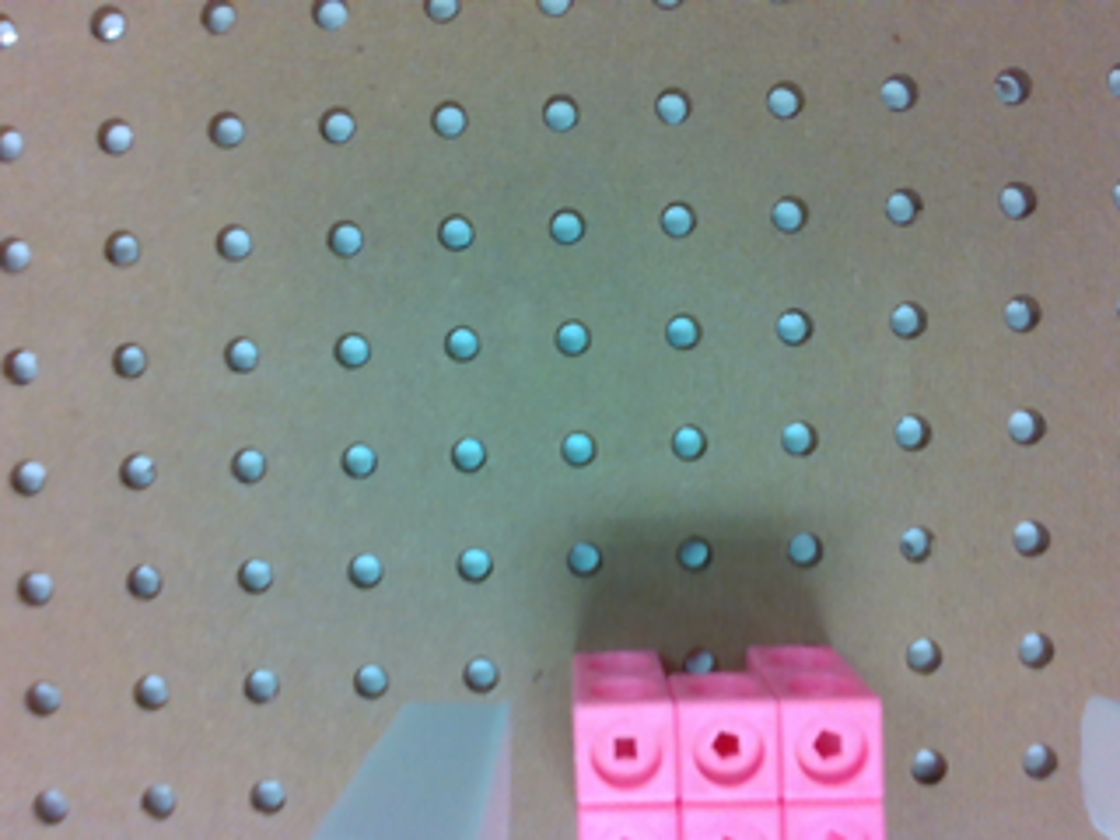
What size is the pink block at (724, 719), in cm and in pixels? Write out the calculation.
Physical span ~ 2.6 cm
Edges: (721, 673), (731, 798)
Span in the image = sqrt((731 - 721)**2 + (798 - 673)**2) = 125 px
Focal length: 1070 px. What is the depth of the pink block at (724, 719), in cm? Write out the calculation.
Distance from the camera = focal length * physical span / span in the image = 1070 * 2.6 / 125 = 22.3 cm
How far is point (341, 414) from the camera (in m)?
0.246
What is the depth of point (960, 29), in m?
0.241
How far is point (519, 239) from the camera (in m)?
0.244
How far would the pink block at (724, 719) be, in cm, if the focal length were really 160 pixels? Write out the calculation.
Distance from the camera = focal length * physical span / span in the image = 160 * 2.6 / 125 = 3.3 cm
